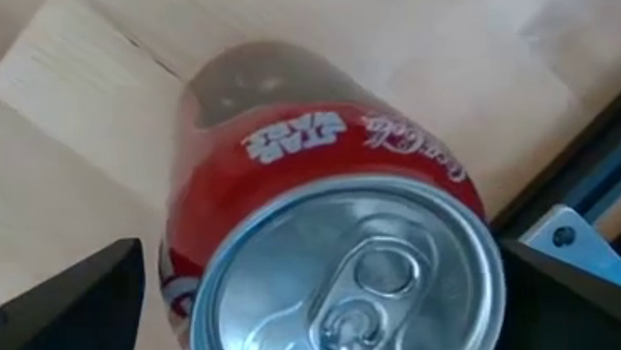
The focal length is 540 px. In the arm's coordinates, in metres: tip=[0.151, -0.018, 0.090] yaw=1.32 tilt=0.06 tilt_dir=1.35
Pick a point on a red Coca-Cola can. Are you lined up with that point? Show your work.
Red Coca-Cola can: at (340, 288)
Spot straight below the gripper: (322, 261)
Offset right in the picture ≈ -0.002 m
Offset up in the picture ≈ 0.011 m, after correcting for the viewing angle (in raw pixels, the point is below the landing spot)
Picture right, in the arm's axes = (cos(yaw), sin(yaw)) = (cos(1.32), sin(1.32)) = (0.248, 0.969)
Picture up, in the arm's axes = (-sin(yaw), cos(yaw)) = (-0.969, 0.248)
Move = offset right × picture right + offset up × picture up = -0.002 × (0.248, 0.969) + 0.011 × (-0.969, 0.248) = (-0.011, 0.001) m
Target = tip + move = (0.151, -0.018) + (-0.011, 0.001) = (0.140, -0.017) m
Distance to move = √((-0.011)² + 0.001²) = 0.011 m
Lined up (within 0.02 m)? 0.011 < 0.02, so yes
